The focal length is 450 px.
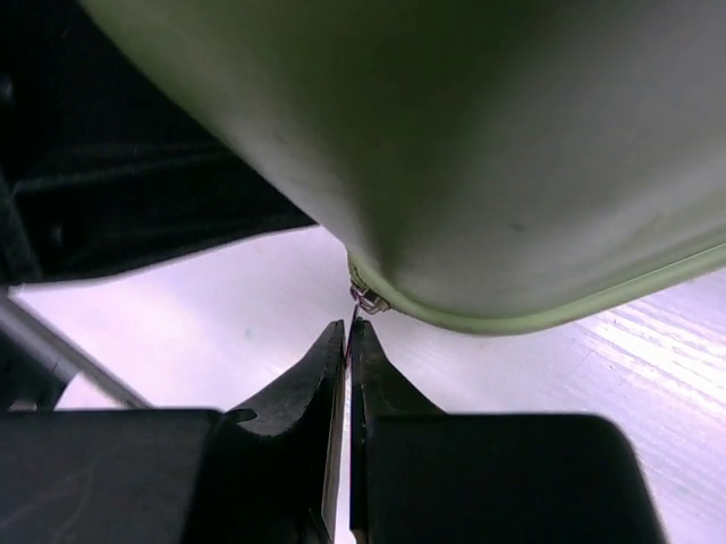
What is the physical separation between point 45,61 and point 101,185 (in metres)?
0.02

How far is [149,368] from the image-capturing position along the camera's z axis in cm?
29.2

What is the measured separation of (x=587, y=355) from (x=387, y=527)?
216 millimetres

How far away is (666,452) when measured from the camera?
19.7 centimetres

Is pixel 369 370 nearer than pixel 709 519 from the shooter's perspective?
Yes

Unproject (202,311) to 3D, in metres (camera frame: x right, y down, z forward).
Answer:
(-0.105, 0.022, 0.287)

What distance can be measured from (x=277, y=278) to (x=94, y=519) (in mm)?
249

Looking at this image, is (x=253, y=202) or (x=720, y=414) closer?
(x=253, y=202)

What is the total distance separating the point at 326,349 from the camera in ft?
0.38

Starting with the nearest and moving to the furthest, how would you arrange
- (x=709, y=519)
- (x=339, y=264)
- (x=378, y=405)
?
1. (x=378, y=405)
2. (x=709, y=519)
3. (x=339, y=264)

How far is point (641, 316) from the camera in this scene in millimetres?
210

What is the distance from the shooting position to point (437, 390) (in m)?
0.23

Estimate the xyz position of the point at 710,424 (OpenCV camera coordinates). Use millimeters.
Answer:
(154, 66, 194)

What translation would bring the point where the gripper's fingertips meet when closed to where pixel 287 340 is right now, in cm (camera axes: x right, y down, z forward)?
(-4.0, 1.9, 11.6)

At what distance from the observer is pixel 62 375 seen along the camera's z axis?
0.31m

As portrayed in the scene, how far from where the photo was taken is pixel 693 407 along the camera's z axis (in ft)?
0.65

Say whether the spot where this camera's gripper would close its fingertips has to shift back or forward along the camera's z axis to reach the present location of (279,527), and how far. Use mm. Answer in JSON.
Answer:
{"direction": "back", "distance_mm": 100}

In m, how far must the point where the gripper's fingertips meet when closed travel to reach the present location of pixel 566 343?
0.13

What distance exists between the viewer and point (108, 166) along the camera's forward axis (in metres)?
0.09

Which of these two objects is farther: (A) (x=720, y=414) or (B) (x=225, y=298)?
(B) (x=225, y=298)

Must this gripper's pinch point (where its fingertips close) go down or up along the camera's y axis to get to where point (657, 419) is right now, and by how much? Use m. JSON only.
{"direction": "down", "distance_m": 0.046}

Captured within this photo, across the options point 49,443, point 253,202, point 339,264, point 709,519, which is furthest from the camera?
point 339,264

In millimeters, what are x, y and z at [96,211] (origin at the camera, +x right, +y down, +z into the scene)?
(-57, -14, 93)

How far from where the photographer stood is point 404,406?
0.261 feet

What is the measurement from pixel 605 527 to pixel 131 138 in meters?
0.10

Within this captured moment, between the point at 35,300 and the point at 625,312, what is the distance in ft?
1.30

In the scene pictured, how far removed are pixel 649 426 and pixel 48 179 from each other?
241 millimetres
